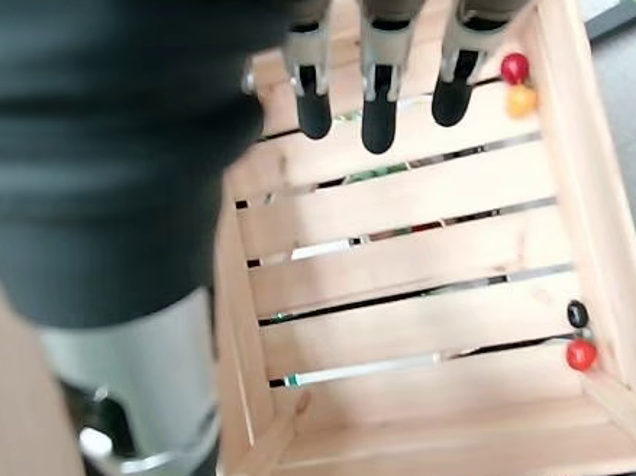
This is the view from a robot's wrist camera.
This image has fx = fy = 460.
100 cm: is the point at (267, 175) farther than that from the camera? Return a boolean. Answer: false
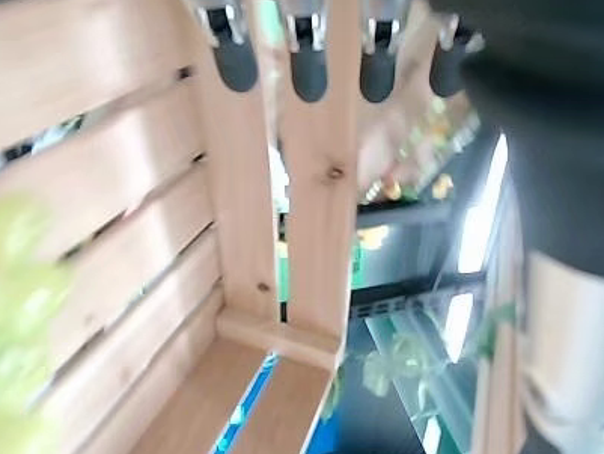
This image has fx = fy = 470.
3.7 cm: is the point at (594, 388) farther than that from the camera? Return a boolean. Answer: true
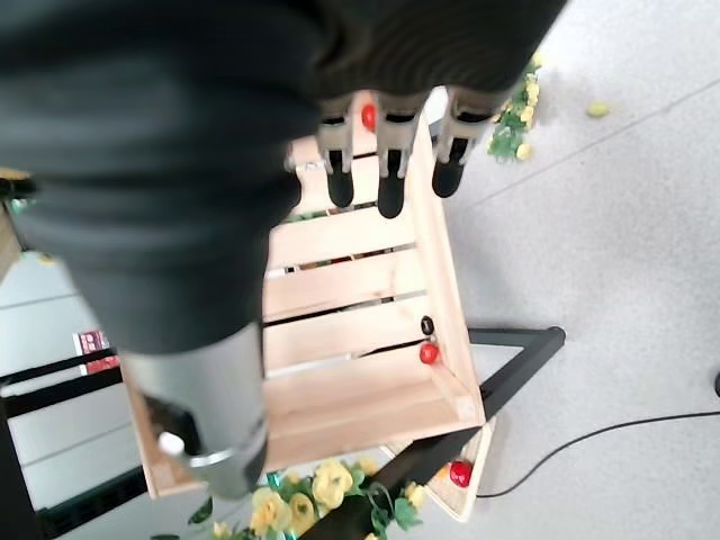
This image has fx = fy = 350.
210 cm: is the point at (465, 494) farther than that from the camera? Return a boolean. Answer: false
